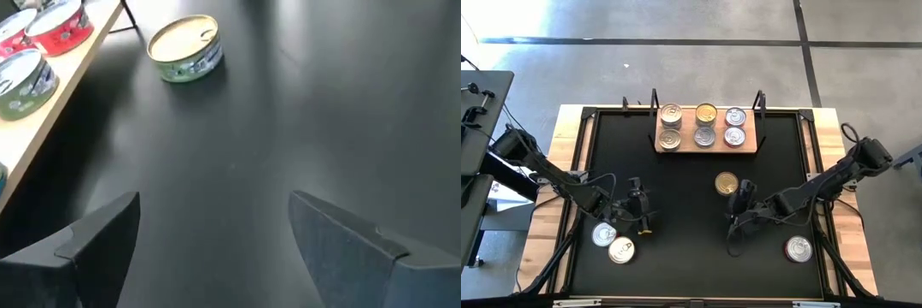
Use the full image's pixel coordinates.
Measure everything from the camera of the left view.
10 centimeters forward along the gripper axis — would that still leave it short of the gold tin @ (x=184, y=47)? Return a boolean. true
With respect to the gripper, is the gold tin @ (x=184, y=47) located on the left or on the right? left
